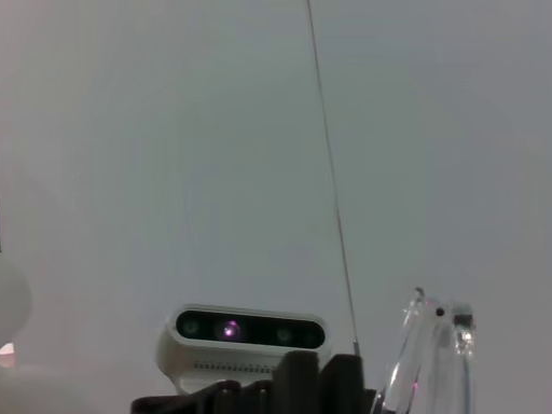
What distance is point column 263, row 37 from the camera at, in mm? 773mm
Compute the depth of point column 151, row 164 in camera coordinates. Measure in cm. 77.0cm
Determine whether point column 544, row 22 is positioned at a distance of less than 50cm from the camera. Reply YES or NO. NO
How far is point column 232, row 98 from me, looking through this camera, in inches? 30.4in
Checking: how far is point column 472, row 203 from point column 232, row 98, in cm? 30.6cm
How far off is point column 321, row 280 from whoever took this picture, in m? 0.757m
